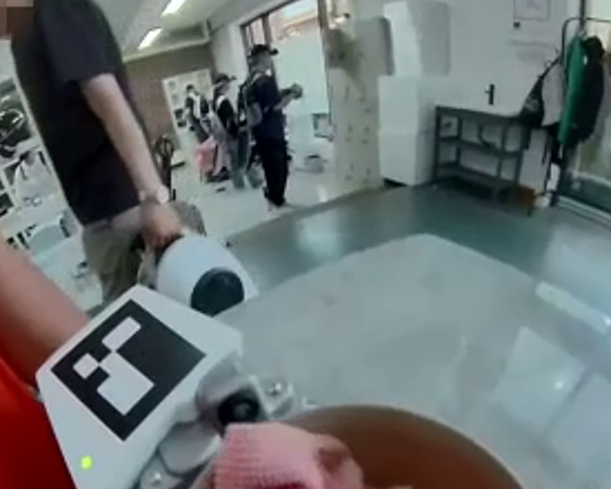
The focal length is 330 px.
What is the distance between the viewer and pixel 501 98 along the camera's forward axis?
270.5 centimetres

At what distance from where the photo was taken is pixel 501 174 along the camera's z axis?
2.836m

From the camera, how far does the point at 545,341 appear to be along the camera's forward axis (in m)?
0.433

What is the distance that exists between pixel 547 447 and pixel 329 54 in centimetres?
412.2

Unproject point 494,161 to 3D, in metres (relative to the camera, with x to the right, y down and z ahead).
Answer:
(1.636, -0.800, 2.859)

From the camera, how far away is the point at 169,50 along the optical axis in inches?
221.71

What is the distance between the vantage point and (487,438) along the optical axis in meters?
0.308

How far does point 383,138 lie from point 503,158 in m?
1.155

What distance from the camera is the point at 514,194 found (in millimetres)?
2832

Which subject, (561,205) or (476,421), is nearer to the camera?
(476,421)

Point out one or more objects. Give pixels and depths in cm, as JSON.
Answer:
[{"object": "pink cloth", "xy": [278, 481], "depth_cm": 6.7}]

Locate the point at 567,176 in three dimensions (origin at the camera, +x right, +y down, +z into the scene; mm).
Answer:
(2299, -737, 2686)

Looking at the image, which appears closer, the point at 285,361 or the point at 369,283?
the point at 285,361

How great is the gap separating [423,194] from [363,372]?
9.850 feet

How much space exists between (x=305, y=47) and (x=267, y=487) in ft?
18.881

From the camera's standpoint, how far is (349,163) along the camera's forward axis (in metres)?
4.016

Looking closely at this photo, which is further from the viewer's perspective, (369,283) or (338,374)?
(369,283)

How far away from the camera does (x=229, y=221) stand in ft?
11.680
